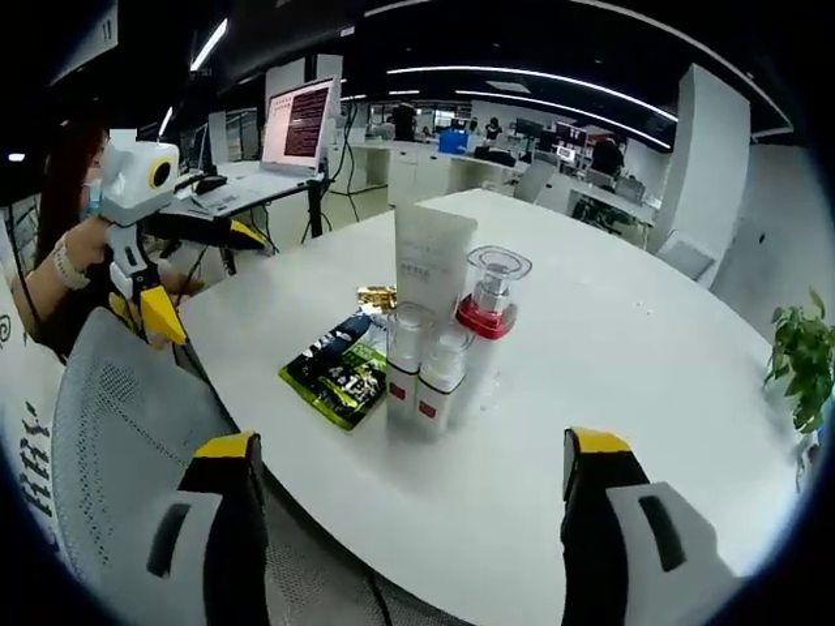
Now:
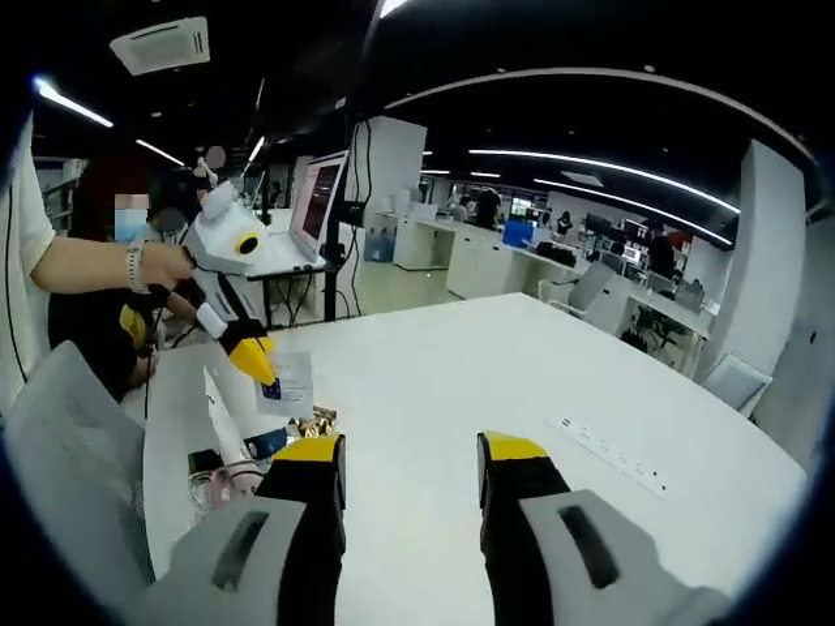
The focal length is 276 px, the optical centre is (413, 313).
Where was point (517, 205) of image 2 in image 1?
[439, 117]
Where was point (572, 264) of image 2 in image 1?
[512, 164]
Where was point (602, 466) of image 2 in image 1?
[599, 298]
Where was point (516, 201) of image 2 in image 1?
[437, 113]
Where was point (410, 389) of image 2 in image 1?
hidden
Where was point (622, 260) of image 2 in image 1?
[557, 159]
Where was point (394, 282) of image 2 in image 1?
[333, 207]
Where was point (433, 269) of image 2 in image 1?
[370, 188]
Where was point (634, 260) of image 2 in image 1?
[569, 159]
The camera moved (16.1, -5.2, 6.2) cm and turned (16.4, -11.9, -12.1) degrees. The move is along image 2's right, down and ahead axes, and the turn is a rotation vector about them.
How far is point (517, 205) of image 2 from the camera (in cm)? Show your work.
Same point in image 1: (439, 117)
Lens distortion: too large to triangulate
Estimated depth ~ 487.4 cm
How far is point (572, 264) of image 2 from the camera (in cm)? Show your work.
Same point in image 1: (512, 164)
Lens distortion: too large to triangulate
Estimated depth ~ 207.2 cm
